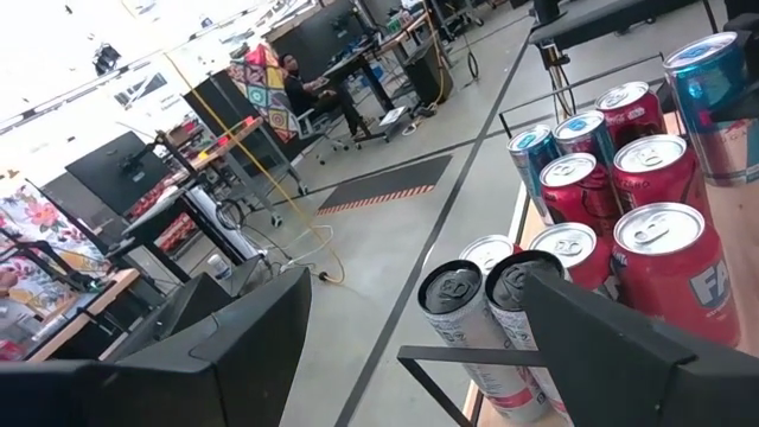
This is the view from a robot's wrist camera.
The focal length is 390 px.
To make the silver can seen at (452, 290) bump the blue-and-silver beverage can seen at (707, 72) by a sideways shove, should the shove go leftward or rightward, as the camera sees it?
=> Rightward
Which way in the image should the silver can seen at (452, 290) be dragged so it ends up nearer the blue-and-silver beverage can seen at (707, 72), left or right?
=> Right
